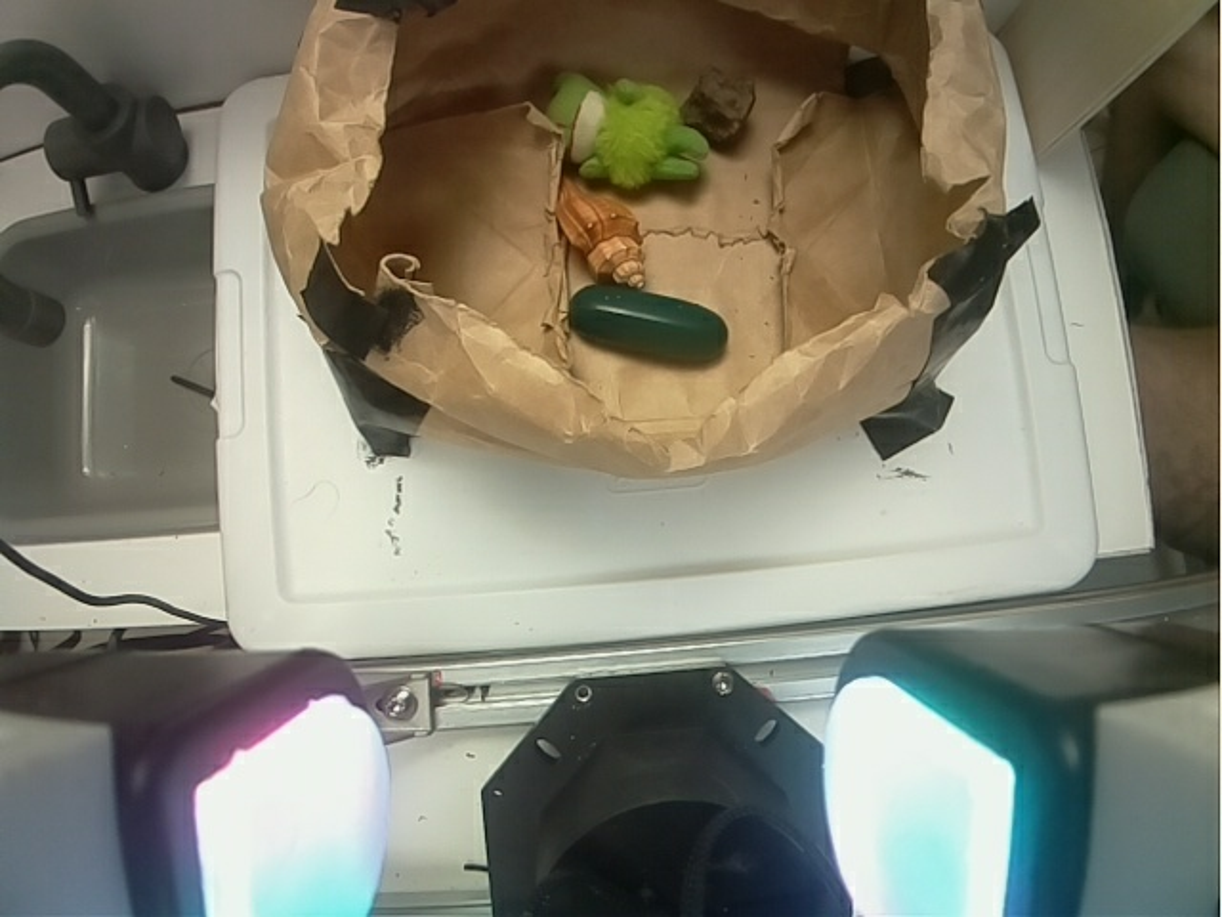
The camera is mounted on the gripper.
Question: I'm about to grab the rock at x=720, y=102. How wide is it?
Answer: around 2.7 cm

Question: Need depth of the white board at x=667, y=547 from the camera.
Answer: around 28.5 cm

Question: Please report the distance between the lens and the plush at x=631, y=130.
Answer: around 27.5 cm

